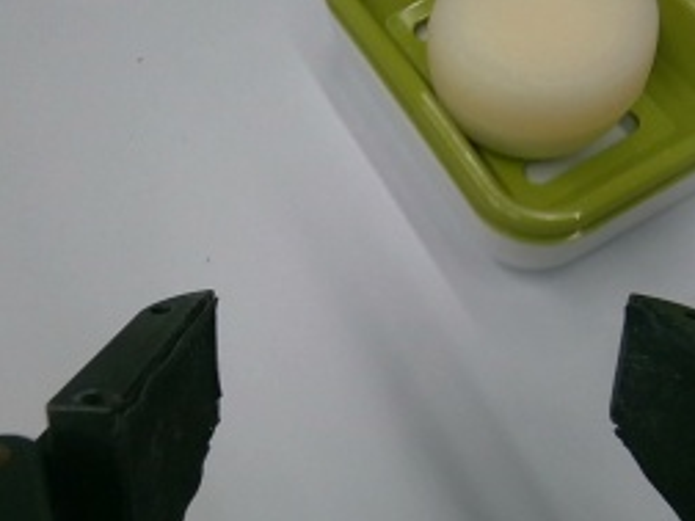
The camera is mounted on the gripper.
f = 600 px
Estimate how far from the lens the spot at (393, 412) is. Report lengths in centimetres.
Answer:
17.9 cm
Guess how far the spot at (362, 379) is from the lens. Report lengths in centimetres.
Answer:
18.5 cm
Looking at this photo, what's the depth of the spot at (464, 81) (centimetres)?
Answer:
17.3 cm
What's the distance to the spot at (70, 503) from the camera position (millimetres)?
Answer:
64 mm
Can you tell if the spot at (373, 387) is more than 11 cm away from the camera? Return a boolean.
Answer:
True
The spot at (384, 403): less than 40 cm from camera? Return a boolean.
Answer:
True
